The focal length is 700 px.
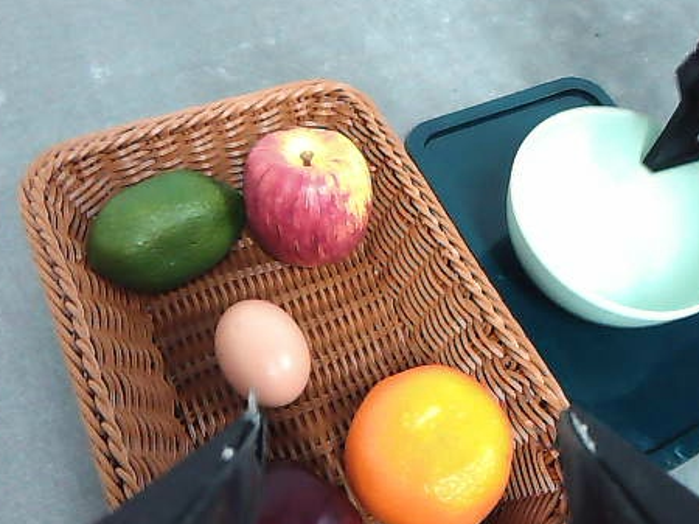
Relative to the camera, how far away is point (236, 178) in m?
0.441

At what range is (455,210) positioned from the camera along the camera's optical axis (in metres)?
0.458

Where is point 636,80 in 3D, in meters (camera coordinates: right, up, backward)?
(0.225, 0.143, -0.538)

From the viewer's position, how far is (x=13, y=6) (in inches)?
21.66

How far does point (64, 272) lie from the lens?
0.353 m

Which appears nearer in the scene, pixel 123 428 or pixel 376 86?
pixel 123 428

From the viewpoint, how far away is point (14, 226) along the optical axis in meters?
0.446

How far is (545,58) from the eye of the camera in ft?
1.796

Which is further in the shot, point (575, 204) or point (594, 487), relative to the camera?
point (575, 204)

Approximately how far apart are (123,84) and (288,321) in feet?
0.811

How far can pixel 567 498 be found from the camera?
0.117 meters

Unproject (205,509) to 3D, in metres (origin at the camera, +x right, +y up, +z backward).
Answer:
(-0.019, -0.033, -0.098)

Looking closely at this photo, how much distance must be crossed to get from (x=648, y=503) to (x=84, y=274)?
0.333m

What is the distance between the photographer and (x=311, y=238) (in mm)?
378

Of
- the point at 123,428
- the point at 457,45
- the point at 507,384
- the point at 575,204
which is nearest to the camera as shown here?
the point at 123,428

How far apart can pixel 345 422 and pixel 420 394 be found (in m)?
0.072

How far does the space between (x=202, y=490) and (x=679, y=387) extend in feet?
1.201

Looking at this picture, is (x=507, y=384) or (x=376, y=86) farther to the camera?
(x=376, y=86)

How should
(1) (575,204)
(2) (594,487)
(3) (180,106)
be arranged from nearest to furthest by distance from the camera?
1. (2) (594,487)
2. (1) (575,204)
3. (3) (180,106)

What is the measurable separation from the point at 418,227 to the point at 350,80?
0.599 feet

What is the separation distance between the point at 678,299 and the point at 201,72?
35.9 cm

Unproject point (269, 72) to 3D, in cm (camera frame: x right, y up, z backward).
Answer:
(-5.8, 13.9, -52.5)

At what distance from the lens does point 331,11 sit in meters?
0.565
